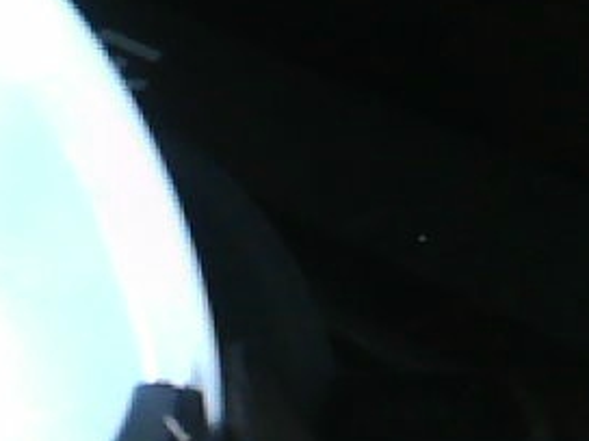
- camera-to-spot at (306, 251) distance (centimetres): 18.6
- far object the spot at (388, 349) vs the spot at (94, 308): spot at (388, 349)
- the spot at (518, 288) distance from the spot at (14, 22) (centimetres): 9.4
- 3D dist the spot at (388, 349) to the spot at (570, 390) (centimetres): 2.9
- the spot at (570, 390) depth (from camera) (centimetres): 17.8
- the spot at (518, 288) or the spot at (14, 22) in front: spot at (14, 22)
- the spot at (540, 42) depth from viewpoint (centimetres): 18.7
